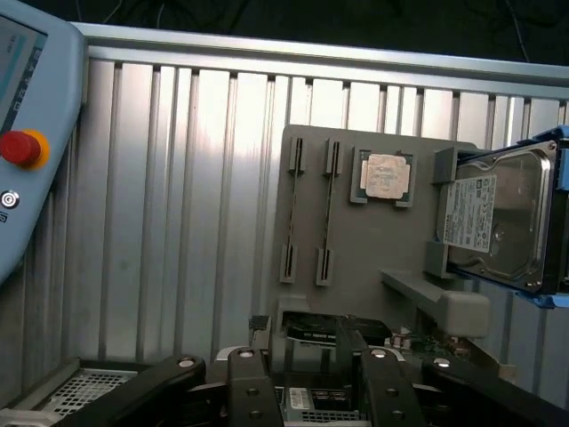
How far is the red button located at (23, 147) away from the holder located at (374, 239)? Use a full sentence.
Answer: The real-world distance between the red button located at (23, 147) and the holder located at (374, 239) is approximately 34.0 centimeters.
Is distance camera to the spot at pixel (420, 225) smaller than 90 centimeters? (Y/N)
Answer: Y
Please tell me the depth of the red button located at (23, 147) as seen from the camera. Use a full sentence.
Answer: The range from the camera to the red button located at (23, 147) is 30.5 centimeters.
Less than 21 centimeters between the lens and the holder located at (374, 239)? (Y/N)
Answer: N
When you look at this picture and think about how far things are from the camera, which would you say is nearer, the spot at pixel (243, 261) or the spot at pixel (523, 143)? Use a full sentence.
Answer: Comparing the spot at pixel (243, 261) and the spot at pixel (523, 143), the smaller distance from the camera belongs to the spot at pixel (523, 143).
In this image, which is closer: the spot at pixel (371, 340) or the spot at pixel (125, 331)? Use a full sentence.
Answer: Of the spot at pixel (371, 340) and the spot at pixel (125, 331), the lower depth value goes to the spot at pixel (371, 340).
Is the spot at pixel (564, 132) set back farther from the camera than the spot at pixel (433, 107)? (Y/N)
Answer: N
